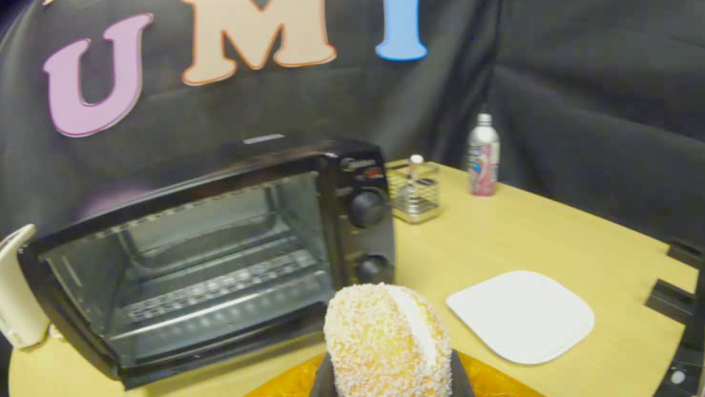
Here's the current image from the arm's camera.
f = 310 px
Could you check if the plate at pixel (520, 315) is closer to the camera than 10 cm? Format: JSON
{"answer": false}
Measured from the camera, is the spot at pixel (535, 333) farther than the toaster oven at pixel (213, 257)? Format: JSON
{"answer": false}
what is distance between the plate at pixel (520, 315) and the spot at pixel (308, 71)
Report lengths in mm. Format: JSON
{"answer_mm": 717}
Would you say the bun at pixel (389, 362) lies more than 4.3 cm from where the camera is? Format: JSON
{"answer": true}
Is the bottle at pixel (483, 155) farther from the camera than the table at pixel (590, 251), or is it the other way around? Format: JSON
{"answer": "bottle"}
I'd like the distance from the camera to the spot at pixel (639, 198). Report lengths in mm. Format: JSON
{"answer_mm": 613}
